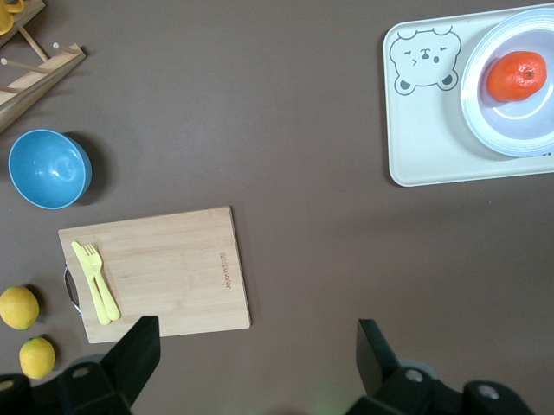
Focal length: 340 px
depth of the orange seen at (518, 74)	50.1 cm
Euclidean the plate seen at (510, 137)–the orange seen at (518, 74)	10.9 cm
deeper object, the point at (59, 378) vs the point at (249, 196)	the point at (249, 196)
